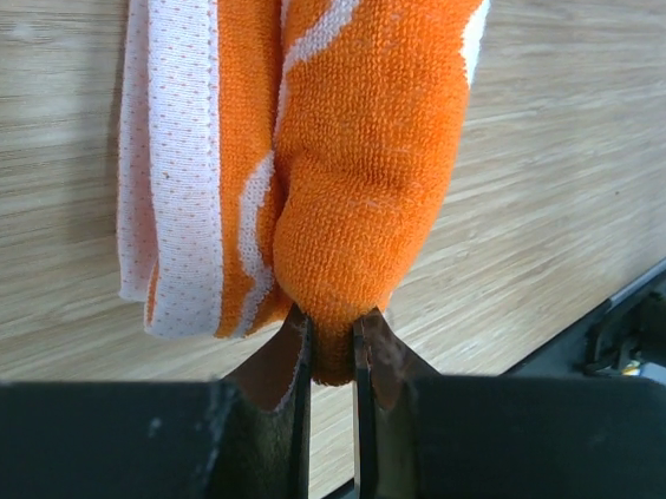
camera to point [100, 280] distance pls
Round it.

around 5 inches

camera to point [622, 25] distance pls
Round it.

around 12 inches

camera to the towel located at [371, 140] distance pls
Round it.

around 4 inches

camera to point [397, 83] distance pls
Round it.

around 4 inches

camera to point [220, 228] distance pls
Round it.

around 5 inches

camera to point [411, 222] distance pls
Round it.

around 5 inches

